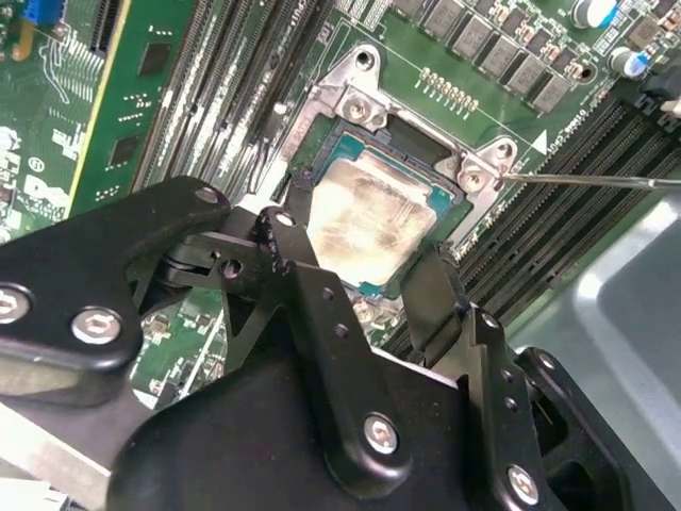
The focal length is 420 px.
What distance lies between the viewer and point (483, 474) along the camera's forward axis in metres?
0.07

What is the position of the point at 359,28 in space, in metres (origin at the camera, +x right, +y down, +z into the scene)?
(0.006, -0.066, 0.123)

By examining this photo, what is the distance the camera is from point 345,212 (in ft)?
0.48

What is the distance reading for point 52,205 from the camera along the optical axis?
157 mm

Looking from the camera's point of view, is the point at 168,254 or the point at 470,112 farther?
the point at 470,112

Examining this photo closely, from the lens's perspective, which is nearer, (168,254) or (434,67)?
(168,254)

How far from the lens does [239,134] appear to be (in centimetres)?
14.0

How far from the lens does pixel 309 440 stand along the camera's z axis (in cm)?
6.3

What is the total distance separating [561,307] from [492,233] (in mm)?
47

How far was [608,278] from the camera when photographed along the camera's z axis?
6.43 inches

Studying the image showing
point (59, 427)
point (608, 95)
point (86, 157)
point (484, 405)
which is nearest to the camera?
point (59, 427)

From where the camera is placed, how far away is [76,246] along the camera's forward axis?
69 mm

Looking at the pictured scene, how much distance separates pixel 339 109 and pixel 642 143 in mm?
101

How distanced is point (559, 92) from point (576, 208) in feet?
0.15

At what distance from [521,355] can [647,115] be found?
0.08 m

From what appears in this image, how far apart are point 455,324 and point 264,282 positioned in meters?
0.05

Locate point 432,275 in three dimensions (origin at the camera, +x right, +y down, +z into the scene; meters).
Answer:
(0.032, 0.007, 0.143)

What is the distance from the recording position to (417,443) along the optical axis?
0.237 feet

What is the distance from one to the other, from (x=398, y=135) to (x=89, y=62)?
0.10 meters

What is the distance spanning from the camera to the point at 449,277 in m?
0.14

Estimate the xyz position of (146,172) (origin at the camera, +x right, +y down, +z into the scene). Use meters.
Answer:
(-0.066, -0.028, 0.145)

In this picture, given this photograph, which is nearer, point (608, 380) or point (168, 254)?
point (168, 254)

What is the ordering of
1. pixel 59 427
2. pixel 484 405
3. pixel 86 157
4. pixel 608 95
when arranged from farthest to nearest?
pixel 608 95 → pixel 86 157 → pixel 484 405 → pixel 59 427
